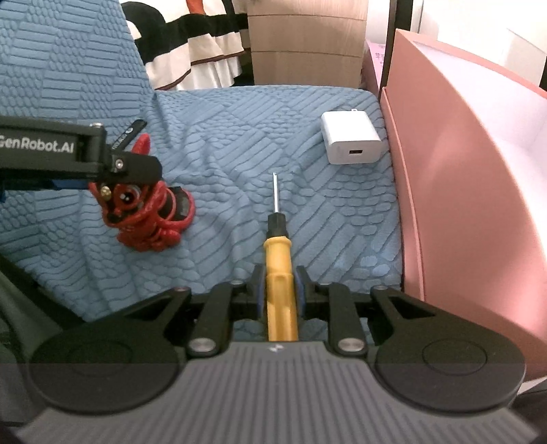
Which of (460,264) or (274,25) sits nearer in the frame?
(460,264)

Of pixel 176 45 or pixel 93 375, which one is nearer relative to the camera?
pixel 93 375

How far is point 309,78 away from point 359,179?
2.586 ft

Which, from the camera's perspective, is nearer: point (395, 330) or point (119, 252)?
point (395, 330)

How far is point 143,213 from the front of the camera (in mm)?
157

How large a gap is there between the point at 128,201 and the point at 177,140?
15.9 centimetres

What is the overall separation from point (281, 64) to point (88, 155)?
2.986 ft

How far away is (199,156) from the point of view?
26.3 cm

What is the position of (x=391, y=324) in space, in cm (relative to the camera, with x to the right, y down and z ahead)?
(3.2, 3.2, 6.2)

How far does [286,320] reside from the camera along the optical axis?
0.114 m

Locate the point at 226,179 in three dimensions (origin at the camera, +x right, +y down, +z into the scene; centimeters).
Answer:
(-5.0, -3.2, 23.7)

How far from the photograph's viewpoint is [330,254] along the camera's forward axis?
18.2 cm

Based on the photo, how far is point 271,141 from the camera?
0.877 feet

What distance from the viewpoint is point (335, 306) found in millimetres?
77

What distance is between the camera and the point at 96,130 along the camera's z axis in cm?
7.9

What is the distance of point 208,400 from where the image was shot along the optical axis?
38 millimetres

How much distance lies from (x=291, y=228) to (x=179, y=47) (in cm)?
54.2

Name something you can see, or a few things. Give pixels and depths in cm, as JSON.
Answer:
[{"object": "white charger", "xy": [350, 143], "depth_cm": 21.8}, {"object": "yellow-handled screwdriver", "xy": [279, 270], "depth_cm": 13.2}, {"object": "pink open box", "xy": [462, 178], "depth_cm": 10.4}]
